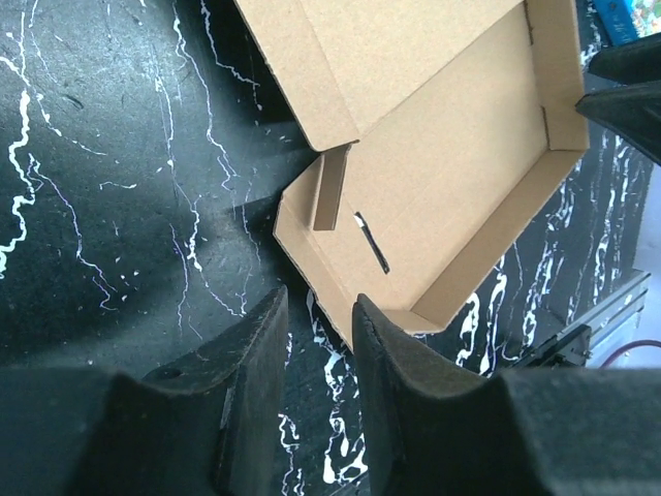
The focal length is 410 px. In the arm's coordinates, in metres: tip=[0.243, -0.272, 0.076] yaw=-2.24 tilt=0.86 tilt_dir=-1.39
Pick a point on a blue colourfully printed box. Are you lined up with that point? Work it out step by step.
Blue colourfully printed box: at (630, 20)
Where the gripper would land if it went straight down: (242, 262)
Error right in the image ≈ 0.346 m
Error up in the image ≈ 0.156 m
Image right, in the arm's axes = (cos(yaw), sin(yaw)) = (cos(-2.24), sin(-2.24)) = (-0.620, -0.784)
Image up, in the arm's axes = (-sin(yaw), cos(yaw)) = (0.784, -0.620)
Move = error right × image right + error up × image up = 0.346 × (-0.620, -0.784) + 0.156 × (0.784, -0.620) = (-0.092, -0.368) m
New position = tip + move = (0.243, -0.272) + (-0.092, -0.368) = (0.151, -0.640) m
Distance to move = √((-0.092)² + (-0.368)²) = 0.379 m
Lined up (within 0.02 m)? 0.379 ≥ 0.02, so no
